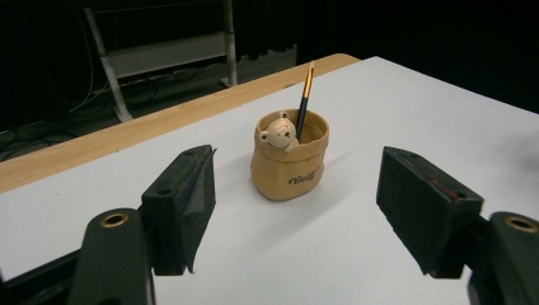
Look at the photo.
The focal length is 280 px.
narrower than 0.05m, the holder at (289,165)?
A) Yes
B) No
B)
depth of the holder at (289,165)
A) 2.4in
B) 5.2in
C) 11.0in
C)
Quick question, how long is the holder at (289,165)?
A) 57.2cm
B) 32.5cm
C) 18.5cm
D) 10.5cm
D)
